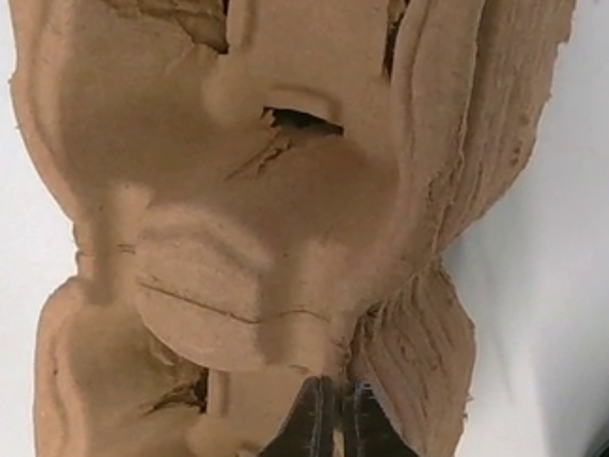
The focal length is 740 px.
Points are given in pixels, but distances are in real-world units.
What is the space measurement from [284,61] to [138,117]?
0.04m

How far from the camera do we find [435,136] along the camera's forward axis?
131mm

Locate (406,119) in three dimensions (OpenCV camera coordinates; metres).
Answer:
(0.018, -0.019, 0.131)

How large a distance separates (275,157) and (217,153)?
14mm

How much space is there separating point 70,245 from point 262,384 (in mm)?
140

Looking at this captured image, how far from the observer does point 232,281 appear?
0.494 ft

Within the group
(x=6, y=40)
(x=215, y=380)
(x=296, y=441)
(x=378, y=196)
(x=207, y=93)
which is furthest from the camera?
(x=6, y=40)

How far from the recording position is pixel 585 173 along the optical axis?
9.13 inches

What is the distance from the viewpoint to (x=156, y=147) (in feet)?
0.58

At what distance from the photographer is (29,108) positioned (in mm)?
164

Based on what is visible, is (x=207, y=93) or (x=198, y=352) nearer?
(x=198, y=352)

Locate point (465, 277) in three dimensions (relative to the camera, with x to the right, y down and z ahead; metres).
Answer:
(0.056, 0.017, 0.254)

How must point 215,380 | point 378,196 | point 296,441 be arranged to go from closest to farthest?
point 296,441, point 378,196, point 215,380

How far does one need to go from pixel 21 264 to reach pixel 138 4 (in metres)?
0.19

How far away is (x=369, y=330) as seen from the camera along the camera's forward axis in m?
0.15

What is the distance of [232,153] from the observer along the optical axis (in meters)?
0.18

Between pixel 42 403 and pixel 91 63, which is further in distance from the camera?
pixel 42 403

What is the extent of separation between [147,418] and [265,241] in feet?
0.30

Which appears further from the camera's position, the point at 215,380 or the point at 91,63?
the point at 215,380

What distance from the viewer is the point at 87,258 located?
0.17 meters

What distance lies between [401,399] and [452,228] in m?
0.04

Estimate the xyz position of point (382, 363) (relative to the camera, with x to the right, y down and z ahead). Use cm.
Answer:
(1.7, 3.0, 16.0)

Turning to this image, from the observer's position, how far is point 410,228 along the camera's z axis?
137 millimetres
